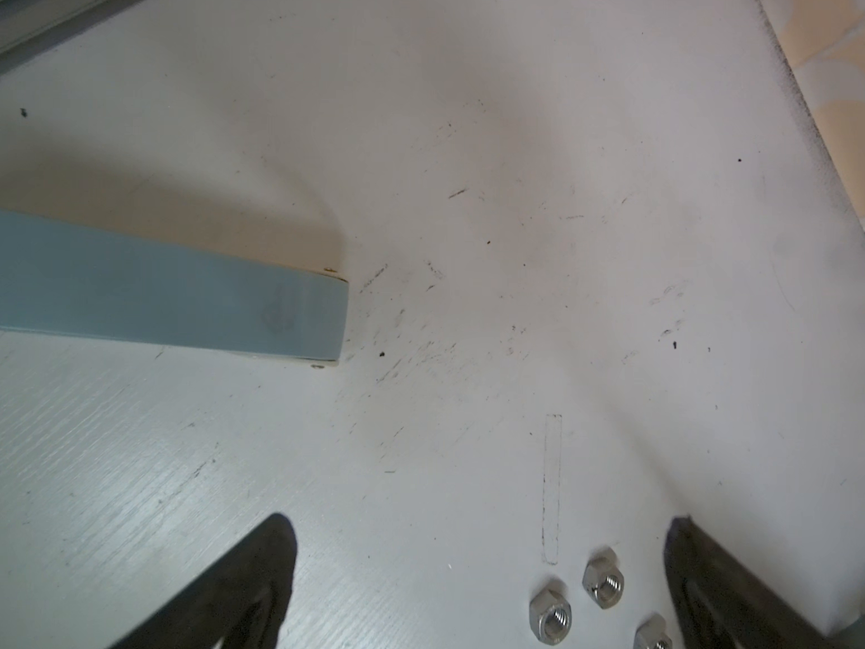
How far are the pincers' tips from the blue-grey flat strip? 5.1 in
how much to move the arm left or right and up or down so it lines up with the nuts 1.8 in to the right, 6.8 in down
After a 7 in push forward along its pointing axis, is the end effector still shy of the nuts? no
